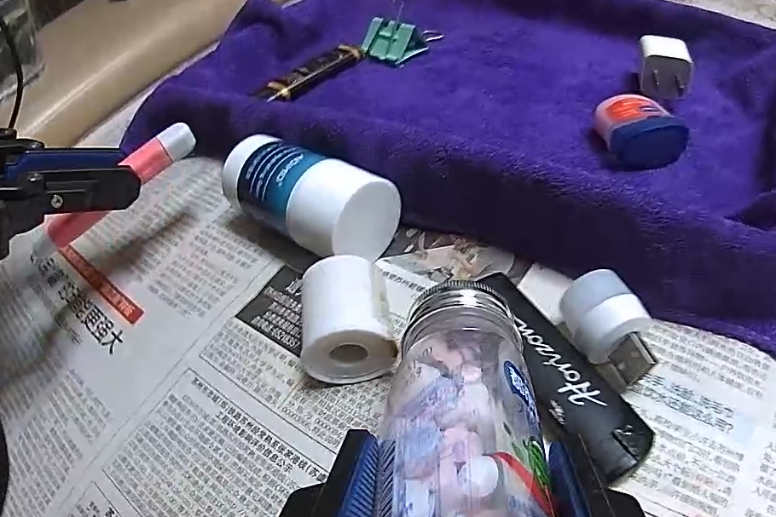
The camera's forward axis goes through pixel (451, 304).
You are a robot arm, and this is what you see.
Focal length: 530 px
<question>Give the position of the white plastic roll in the camera frame (x right, y down, z forward), in centimeters.</question>
<answer>(-3.4, 0.5, 14.8)</answer>
